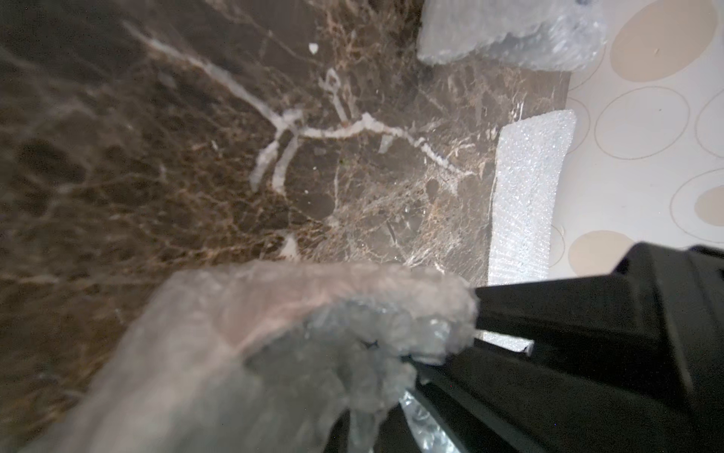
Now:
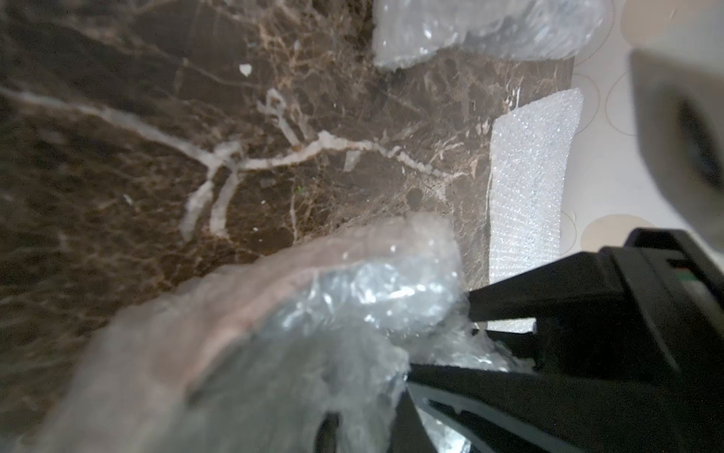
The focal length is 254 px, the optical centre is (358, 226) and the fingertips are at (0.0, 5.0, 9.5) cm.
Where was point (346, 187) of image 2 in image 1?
[379, 167]
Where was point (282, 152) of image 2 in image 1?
[333, 126]
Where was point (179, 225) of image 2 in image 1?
[249, 176]
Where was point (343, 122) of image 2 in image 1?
[382, 107]
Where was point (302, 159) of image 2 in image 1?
[348, 135]
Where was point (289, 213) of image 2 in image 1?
[333, 182]
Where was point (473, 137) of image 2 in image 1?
[482, 141]
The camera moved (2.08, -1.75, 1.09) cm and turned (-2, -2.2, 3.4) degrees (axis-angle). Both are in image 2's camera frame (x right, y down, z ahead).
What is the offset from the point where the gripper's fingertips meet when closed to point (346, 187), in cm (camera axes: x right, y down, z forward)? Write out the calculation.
Same point in image 1: (379, 167)
Lens distortion: small
Without the rotation = (379, 167) rotated by (2, 2.2, -3.4) degrees = (385, 156)
Disparity in x = 385 - 346 = 39 px
Pixels from centre = 385 - 358 = 27 px
Depth = (focal length * move right - pixels from centre * move ahead) / disparity = (254 * 2.08 - 27 * 1.09) / 39 = (528.32 - 29.43) / 39 = 498.89 / 39 = 12.8 cm
Right of the camera = (x - centre x) * depth / focal length = (346 - 358) * 12.8 / 254 = -0.6 cm
Down from the camera = (y - centre y) * depth / focal length = (187 - 226) * 12.8 / 254 = -2.0 cm
From the fingertips = (right, down, depth) - fingertips = (-0.6, -2.0, 12.8) - (0.0, 5.0, 9.5) = (-0.6, -7.0, 3.3) cm
Between the fingers? no
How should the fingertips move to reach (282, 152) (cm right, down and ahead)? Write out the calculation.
Same point in image 1: (333, 126)
Lens distortion: small
Without the rotation = (333, 126) rotated by (2, 2.2, -3.4) degrees = (336, 117)
Disparity in x = 336 - 282 = 54 px
Pixels from centre = 336 - 358 = -22 px
Depth = (focal length * move right - pixels from centre * move ahead) / disparity = (254 * 2.08 - (-22) * 1.09) / 54 = (528.32 - (-23.98)) / 54 = 552.3 / 54 = 10.2 cm
Right of the camera: about -3.0 cm
Down from the camera: about -2.8 cm
From the fingertips = (right, down, depth) - fingertips = (-3.0, -2.8, 10.2) - (0.0, 5.0, 9.5) = (-3.0, -7.8, 0.7) cm
Between the fingers? no
